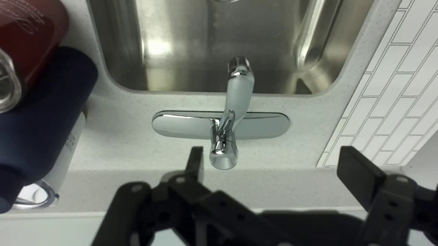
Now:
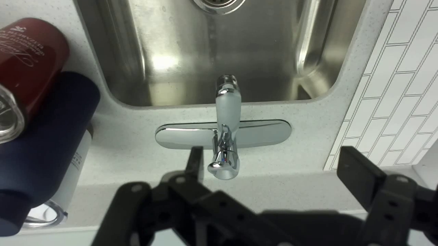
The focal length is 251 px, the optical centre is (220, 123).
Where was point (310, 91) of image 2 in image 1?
[311, 86]
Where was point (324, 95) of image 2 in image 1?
[325, 90]
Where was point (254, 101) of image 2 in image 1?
[255, 93]
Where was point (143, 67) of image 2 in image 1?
[142, 51]
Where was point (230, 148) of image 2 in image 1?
[229, 138]
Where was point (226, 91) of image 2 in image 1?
[239, 73]
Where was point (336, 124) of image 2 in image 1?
[333, 120]
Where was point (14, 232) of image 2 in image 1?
[5, 209]
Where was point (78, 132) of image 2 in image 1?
[74, 111]
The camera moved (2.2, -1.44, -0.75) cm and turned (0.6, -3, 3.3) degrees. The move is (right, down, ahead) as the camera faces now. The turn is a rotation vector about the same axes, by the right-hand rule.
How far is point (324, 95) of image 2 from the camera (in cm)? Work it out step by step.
In image 1: (325, 90)
Lens distortion: small
Corrected for the turn = (325, 90) rotated by (-0.6, 3, -3.3) degrees = (339, 85)
Shift in x = 339 − 324 = 15 px
Pixels from centre = 339 − 220 = 119 px
Depth = (focal length × move right − pixels from centre × move ahead) ÷ shift = (251 × 2.2 − 119 × (-0.75)) ÷ 15 = (552.2 − (-89.25)) ÷ 15 = 641.45 ÷ 15 = 42.8 cm
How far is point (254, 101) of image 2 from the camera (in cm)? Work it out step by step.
In image 1: (255, 93)
Lens distortion: small
Corrected for the turn = (255, 93) rotated by (-0.6, 3, -3.3) degrees = (267, 93)
Shift in x = 267 − 254 = 13 px
Pixels from centre = 267 − 220 = 47 px
Depth = (focal length × move right − pixels from centre × move ahead) ÷ shift = (251 × 2.2 − 47 × (-0.75)) ÷ 13 = (552.2 − (-35.25)) ÷ 13 = 587.45 ÷ 13 = 45.2 cm
